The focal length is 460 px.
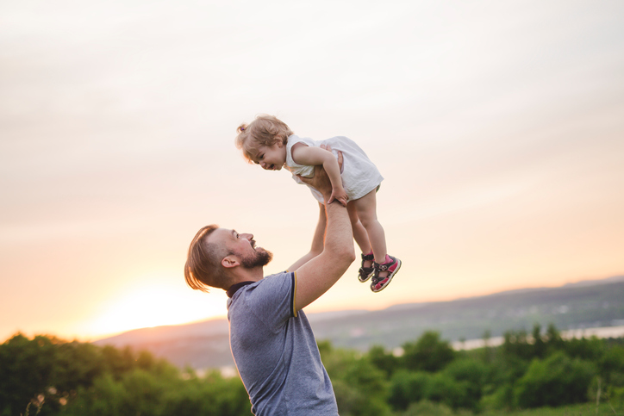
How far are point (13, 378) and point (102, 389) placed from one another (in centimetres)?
168

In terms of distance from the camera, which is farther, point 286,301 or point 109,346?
point 109,346

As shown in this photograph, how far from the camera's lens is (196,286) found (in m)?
3.03

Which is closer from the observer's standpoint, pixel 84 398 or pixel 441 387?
pixel 84 398

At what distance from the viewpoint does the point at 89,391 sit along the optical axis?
8.63m

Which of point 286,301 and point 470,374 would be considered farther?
point 470,374

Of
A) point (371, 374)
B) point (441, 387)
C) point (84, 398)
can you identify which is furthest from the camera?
point (441, 387)

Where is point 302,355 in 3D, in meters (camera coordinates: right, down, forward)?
(-0.05, 0.81, 2.54)

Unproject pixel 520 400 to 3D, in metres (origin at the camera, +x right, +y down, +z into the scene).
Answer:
(7.07, 6.56, 15.78)

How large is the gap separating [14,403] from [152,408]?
2595 millimetres

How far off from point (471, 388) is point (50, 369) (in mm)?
16287

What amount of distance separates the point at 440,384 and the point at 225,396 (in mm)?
10772

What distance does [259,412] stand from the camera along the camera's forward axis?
8.45 ft

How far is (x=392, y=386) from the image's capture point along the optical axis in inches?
699

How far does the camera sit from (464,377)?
19.7 m

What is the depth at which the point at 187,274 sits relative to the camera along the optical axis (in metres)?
2.99

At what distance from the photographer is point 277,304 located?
8.01ft

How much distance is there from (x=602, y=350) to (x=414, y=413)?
840cm

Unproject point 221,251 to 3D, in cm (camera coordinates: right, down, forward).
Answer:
(-54, 26, 279)

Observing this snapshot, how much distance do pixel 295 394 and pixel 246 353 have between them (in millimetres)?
343

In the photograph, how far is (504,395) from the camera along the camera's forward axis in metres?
16.9

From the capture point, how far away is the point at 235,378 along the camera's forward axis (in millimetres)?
11070

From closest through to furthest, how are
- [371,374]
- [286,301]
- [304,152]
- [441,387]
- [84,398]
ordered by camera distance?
[286,301]
[304,152]
[84,398]
[371,374]
[441,387]
